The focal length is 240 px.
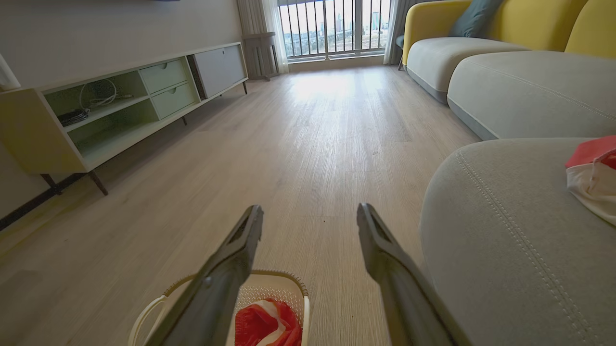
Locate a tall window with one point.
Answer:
[332,29]

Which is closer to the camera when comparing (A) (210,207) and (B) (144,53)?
(A) (210,207)

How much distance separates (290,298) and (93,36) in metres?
1.87

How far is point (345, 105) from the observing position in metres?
1.92

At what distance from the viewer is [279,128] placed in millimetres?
1666

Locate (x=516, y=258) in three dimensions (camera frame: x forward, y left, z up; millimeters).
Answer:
(262, -238, -98)

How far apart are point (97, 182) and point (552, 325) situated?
153.9 centimetres

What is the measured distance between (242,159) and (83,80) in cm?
78.5

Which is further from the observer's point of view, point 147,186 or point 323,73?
point 323,73

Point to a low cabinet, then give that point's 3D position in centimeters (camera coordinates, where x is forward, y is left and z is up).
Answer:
(44, 130), at (94.2, 109.7, 17.4)

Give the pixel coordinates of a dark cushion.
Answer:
(474,18)

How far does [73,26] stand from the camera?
4.108 ft

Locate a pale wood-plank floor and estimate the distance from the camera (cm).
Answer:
[308, 125], 165.1 cm

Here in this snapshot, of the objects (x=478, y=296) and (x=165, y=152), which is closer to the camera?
(x=478, y=296)

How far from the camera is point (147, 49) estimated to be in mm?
1742

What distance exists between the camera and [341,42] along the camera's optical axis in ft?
11.76

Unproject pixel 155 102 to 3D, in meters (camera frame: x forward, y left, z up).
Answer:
(1.435, 0.926, 0.429)

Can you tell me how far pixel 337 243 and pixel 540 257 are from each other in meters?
0.54

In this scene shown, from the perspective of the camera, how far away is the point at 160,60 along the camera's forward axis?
1441 mm

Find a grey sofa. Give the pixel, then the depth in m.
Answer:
(505, 249), 0.279 m

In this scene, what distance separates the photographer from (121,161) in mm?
1498

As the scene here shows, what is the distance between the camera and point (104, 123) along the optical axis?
4.788 feet
